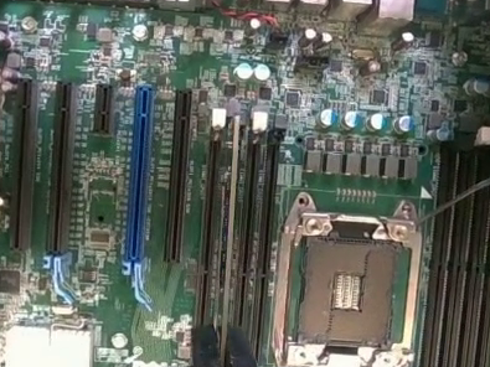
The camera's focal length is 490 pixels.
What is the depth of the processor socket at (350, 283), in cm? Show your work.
True size ≈ 7.6 cm
Opposite edges: (276, 278), (416, 289)
Size in the image = √((416 - 276)² + (289 - 278)²) = 140 px
Depth = focal length × true size / size in the image = 490 × 7.6 / 140 = 26.6 cm
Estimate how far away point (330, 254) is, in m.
0.259
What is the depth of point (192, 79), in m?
0.255
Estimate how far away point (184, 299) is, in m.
0.261
